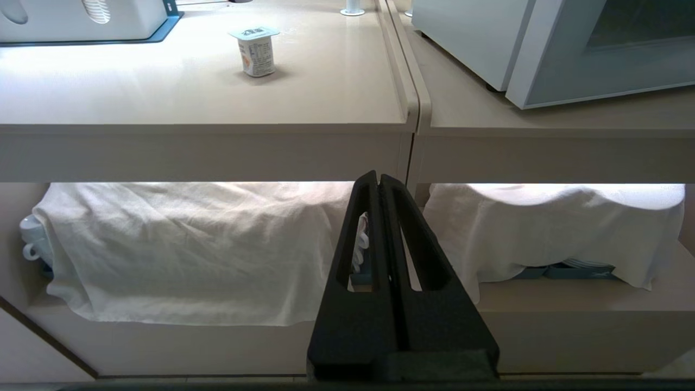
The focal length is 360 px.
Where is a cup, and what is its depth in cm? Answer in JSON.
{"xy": [256, 51], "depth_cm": 52.5}
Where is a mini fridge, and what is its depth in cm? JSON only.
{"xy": [467, 38], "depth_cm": 54.3}
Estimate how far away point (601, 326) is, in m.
0.861
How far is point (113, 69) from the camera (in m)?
0.571
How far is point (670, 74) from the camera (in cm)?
49.2
